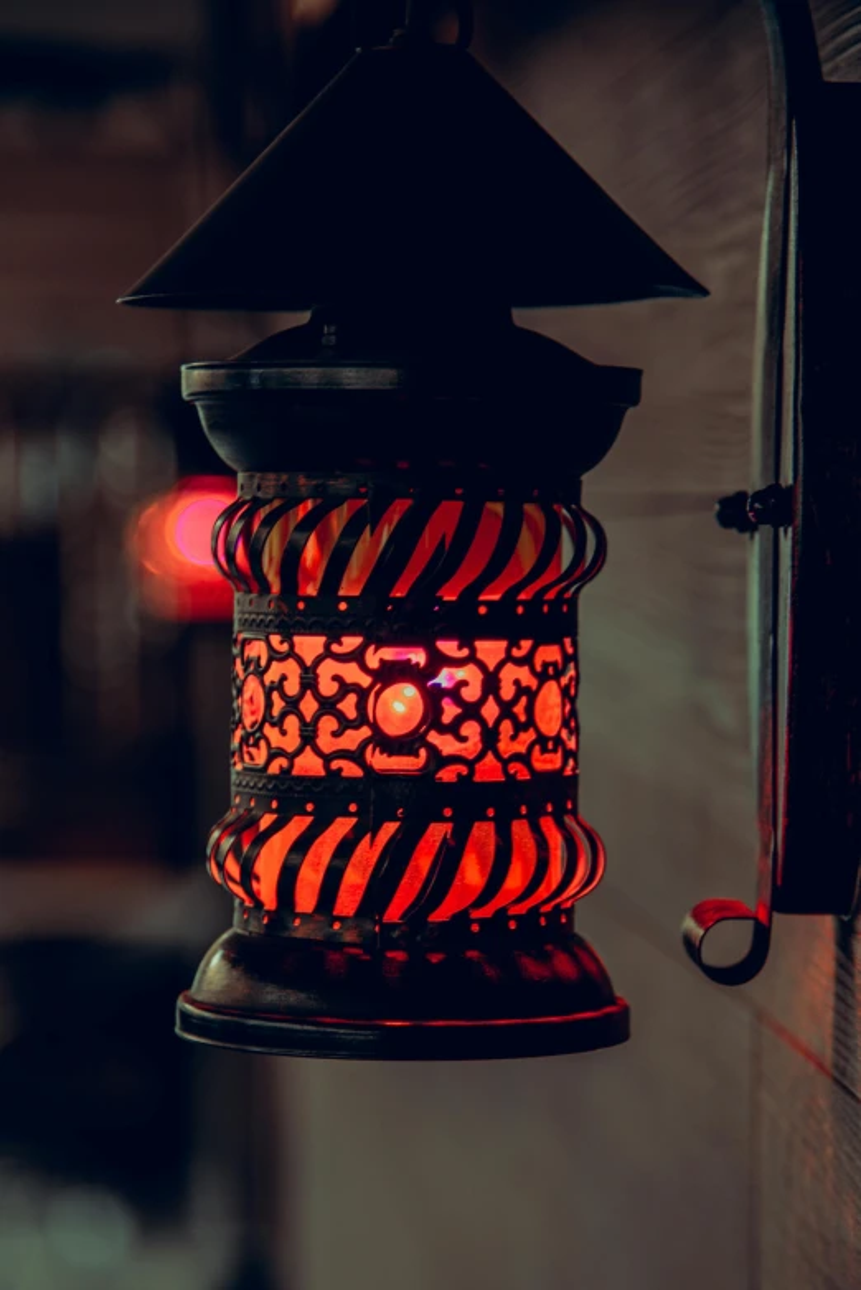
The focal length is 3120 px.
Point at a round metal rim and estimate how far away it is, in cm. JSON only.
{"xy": [404, 1035], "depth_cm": 93.7}
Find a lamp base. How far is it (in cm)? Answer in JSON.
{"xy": [401, 1000], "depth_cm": 94.4}
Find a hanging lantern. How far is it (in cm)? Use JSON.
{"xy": [406, 568], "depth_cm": 95.9}
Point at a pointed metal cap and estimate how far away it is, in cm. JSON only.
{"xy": [409, 208], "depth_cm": 93.7}
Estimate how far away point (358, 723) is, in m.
0.969
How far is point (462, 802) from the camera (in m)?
0.962
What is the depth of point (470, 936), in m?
0.958
